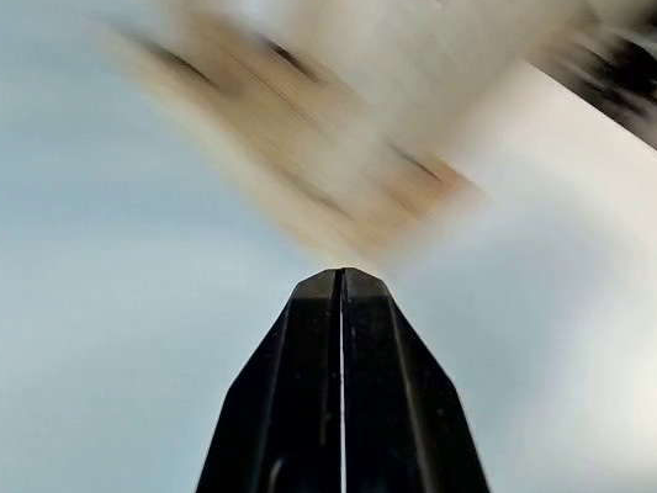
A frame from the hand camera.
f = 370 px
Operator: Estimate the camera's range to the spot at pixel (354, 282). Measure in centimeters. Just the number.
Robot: 8.3
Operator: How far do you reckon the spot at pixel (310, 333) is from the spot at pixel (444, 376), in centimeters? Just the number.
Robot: 2.5
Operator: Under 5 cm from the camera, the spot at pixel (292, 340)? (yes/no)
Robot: no
